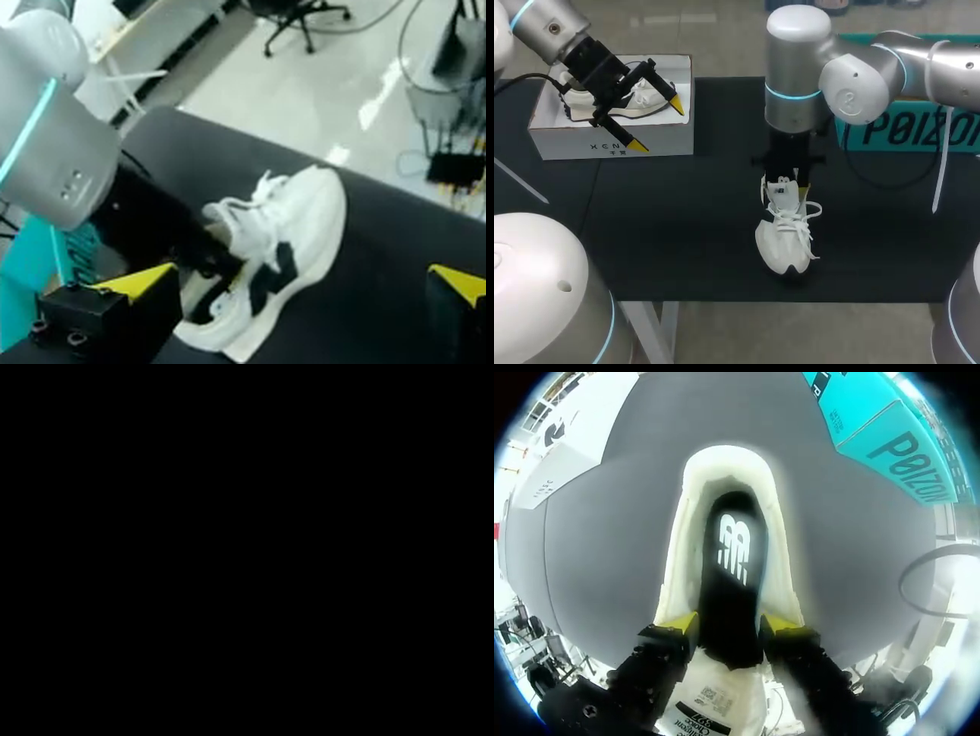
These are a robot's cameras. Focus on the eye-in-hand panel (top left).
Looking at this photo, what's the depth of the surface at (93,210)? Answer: 24.1 centimeters
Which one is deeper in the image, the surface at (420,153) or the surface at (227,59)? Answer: the surface at (227,59)
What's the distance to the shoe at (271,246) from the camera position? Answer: 39.7 centimeters
